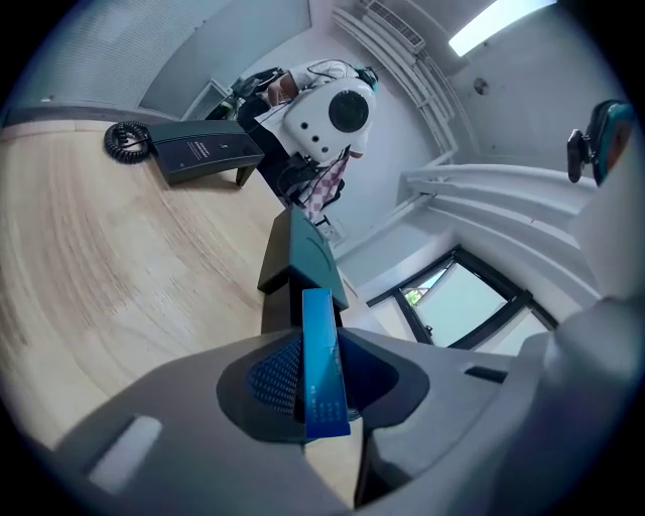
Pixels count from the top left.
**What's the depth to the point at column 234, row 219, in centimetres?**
25.4 cm.

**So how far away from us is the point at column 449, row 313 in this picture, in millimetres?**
1228 mm.

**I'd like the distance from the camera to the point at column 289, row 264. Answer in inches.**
7.7 in.

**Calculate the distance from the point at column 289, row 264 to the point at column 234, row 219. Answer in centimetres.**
15.4 cm.

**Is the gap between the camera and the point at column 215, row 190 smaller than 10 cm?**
No.

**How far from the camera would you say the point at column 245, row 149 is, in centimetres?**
23.9 cm.

